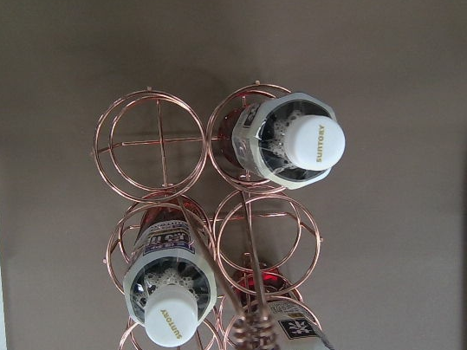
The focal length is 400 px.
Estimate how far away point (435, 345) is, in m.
0.461
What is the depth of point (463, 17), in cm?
42.8
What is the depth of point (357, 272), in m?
0.453
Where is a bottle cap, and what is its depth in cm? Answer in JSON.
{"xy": [171, 307], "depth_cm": 22.3}
